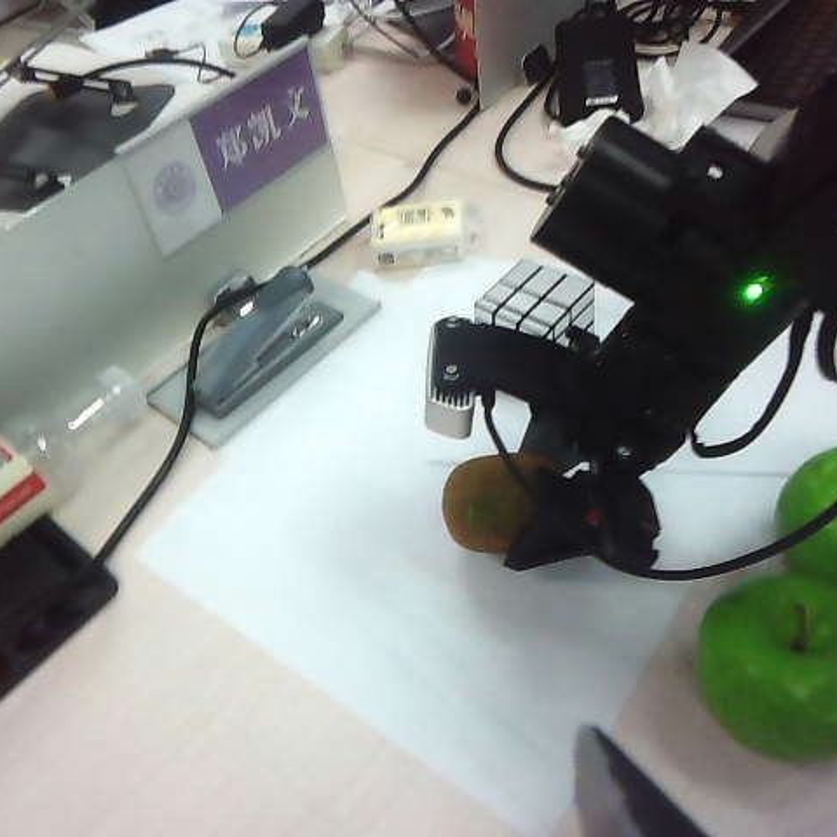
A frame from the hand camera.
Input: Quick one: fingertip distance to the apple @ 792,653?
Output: About 32.1 cm
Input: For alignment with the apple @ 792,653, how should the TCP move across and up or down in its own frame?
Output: Right by 19.8 cm, then down by 17.1 cm
